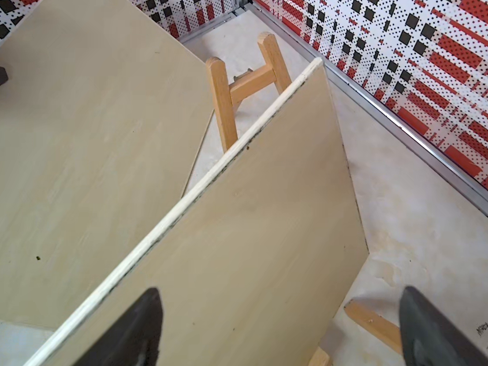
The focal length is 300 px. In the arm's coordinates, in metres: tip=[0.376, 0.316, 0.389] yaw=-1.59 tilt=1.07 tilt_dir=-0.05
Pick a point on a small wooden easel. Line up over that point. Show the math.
Small wooden easel: pixel (251, 81)
Where the gripper would land: (265, 339)
Offset right in the image ≈ -0.026 m
Offset up in the image ≈ 0.247 m
Image right, in the arm's axes = (cos(yaw), sin(yaw)) = (cos(-1.59), sin(-1.59)) = (-0.019, -1.000)
Image up, in the arm's axes = (-sin(yaw), cos(yaw)) = (1.000, -0.019)
Move = offset right × image right + offset up × image up = -0.026 × (-0.019, -1.000) + 0.247 × (1.000, -0.019) = (0.247, 0.021) m
New position = tip + move = (0.376, 0.316) + (0.247, 0.021) = (0.623, 0.337) m
Length of the move = √(0.247² + 0.021²) = 0.248 m
Lined up before the move (within 0.02 m)? 0.248 ≥ 0.02, so no
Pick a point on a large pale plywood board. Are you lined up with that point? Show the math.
Large pale plywood board: pixel (50, 173)
Where the gripper would land: (265, 339)
Offset right in the image ≈ -0.287 m
Offset up in the image ≈ 0.171 m
Image right, in the arm's axes = (cos(yaw), sin(yaw)) = (cos(-1.59), sin(-1.59)) = (-0.019, -1.000)
Image up, in the arm's axes = (-sin(yaw), cos(yaw)) = (1.000, -0.019)
Move = offset right × image right + offset up × image up = -0.287 × (-0.019, -1.000) + 0.171 × (1.000, -0.019) = (0.176, 0.284) m
New position = tip + move = (0.376, 0.316) + (0.176, 0.284) = (0.552, 0.600) m
Length of the move = √(0.176² + 0.284²) = 0.334 m
Lined up (within 0.02 m)? 0.334 ≥ 0.02, so no
